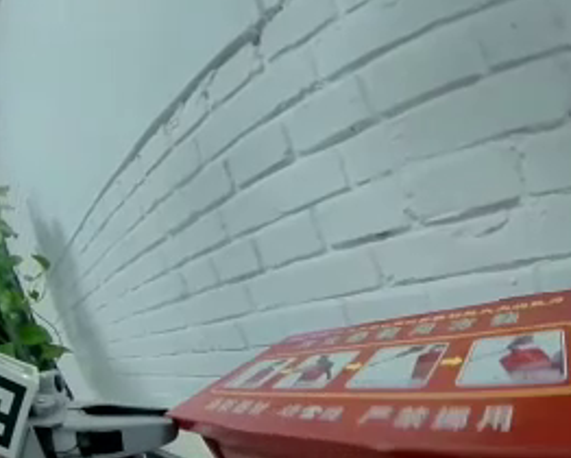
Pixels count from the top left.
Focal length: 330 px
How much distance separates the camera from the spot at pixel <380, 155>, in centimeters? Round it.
Approximately 36 cm.
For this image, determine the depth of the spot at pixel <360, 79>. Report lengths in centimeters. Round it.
Approximately 36 cm.
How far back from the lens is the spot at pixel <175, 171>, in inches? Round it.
Approximately 24 in.
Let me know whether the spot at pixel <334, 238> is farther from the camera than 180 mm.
Yes.
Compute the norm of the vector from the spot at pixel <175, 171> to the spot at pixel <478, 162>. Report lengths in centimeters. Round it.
Approximately 49 cm.
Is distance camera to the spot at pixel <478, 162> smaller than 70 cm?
Yes.
